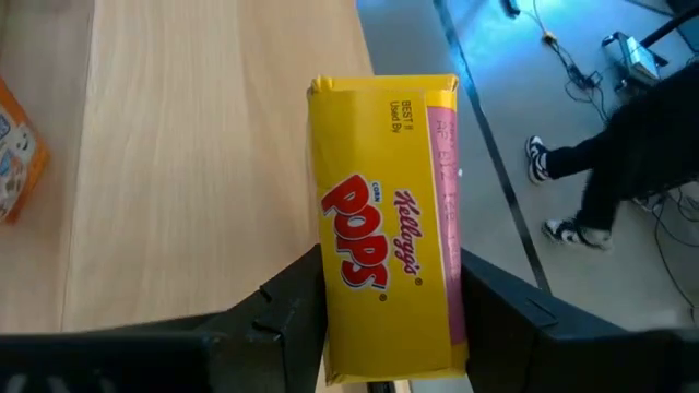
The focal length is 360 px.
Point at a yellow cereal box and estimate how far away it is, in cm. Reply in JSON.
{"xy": [382, 116], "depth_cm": 8.2}
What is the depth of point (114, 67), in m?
0.21
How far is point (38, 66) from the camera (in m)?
0.34
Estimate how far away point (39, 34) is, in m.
0.35
